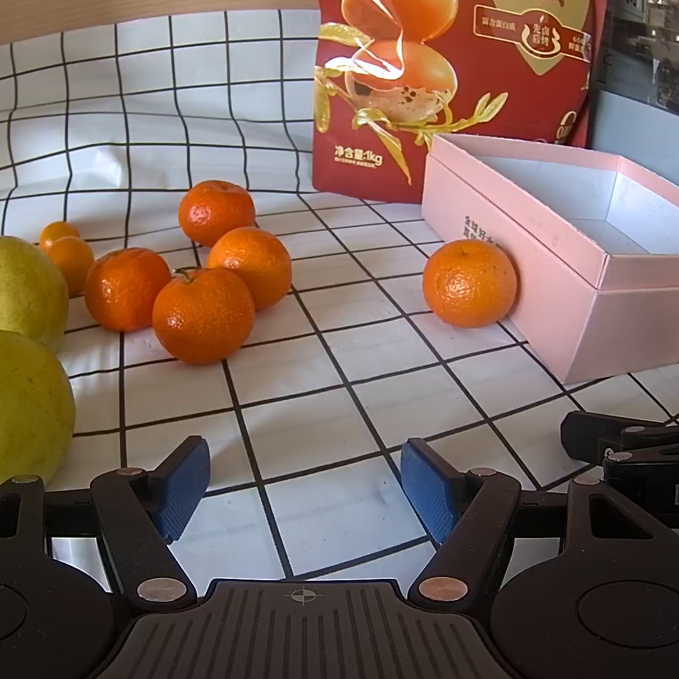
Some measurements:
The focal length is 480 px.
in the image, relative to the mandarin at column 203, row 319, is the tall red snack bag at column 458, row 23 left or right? right
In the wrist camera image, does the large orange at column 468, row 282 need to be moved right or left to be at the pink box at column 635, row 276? right
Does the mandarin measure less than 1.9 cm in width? no
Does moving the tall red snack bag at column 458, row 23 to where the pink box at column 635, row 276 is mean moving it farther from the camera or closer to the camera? closer
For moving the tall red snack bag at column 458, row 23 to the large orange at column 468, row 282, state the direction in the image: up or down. down
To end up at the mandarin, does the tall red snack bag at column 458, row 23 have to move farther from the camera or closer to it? closer
